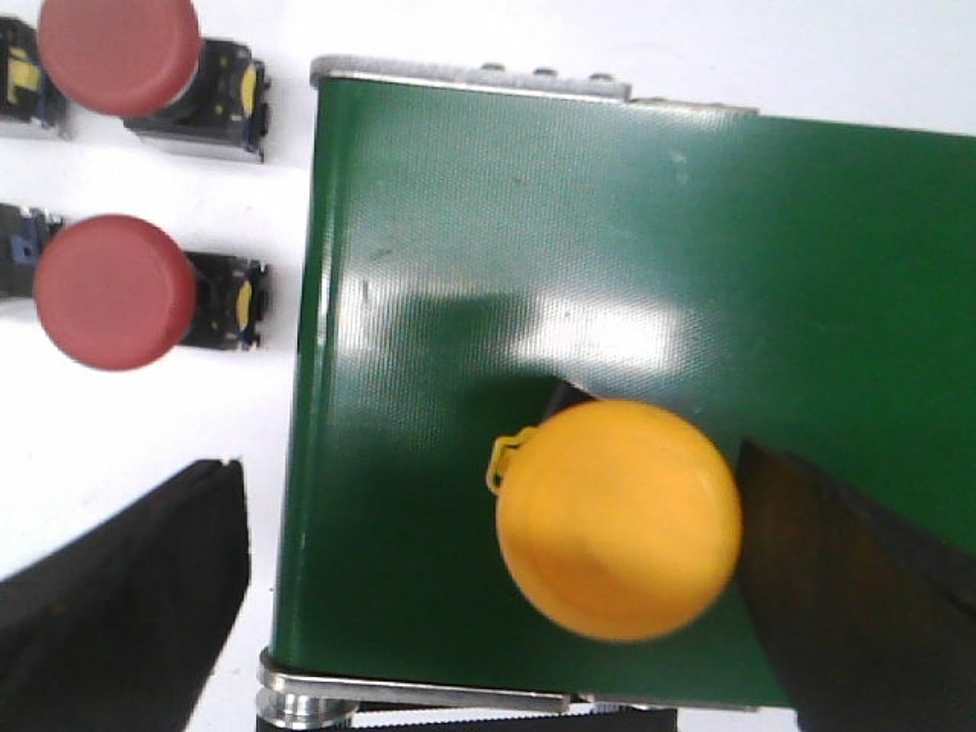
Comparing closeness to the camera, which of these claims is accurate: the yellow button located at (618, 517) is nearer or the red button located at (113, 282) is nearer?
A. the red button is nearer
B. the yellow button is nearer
B
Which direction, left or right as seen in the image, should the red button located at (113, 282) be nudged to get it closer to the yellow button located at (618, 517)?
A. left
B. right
B
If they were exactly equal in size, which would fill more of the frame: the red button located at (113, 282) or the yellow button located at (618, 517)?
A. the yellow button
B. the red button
A
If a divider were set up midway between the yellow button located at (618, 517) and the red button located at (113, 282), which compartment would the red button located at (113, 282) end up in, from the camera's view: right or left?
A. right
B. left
B
